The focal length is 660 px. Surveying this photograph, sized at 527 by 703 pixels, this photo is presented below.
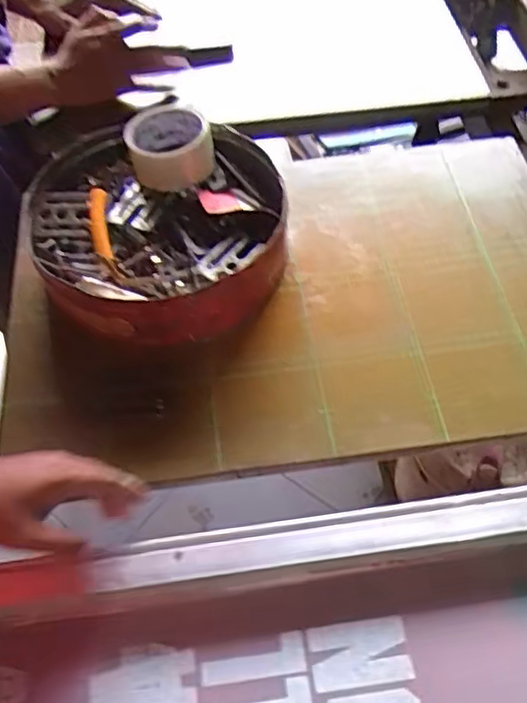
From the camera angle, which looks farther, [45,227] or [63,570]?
[45,227]

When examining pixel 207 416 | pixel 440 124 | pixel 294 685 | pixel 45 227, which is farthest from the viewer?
pixel 440 124

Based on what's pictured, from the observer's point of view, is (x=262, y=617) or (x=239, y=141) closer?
(x=262, y=617)

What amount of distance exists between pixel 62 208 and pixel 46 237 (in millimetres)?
36

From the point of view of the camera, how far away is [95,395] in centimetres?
62.0

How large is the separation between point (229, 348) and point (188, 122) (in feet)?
0.84

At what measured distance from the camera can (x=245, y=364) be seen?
0.64 metres

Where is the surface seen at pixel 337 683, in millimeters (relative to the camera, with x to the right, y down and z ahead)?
(54, 242, 476)

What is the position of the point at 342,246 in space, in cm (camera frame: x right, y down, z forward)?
(8.5, -11.2, 71.5)

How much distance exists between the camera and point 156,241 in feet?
2.24

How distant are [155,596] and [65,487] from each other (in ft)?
0.36

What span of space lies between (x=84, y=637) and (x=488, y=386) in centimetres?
40.4

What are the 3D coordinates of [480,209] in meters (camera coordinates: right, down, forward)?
(0.246, -0.160, 0.755)

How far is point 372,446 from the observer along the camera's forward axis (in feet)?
1.92

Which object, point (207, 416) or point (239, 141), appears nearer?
point (207, 416)

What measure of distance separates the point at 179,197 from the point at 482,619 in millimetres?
496

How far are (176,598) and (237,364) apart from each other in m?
0.22

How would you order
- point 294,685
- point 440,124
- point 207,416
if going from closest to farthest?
point 294,685, point 207,416, point 440,124

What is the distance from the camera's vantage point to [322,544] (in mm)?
510

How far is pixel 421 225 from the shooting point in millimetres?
724

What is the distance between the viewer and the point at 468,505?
0.53 metres

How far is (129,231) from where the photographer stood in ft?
2.25

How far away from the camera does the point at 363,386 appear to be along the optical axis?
0.63m
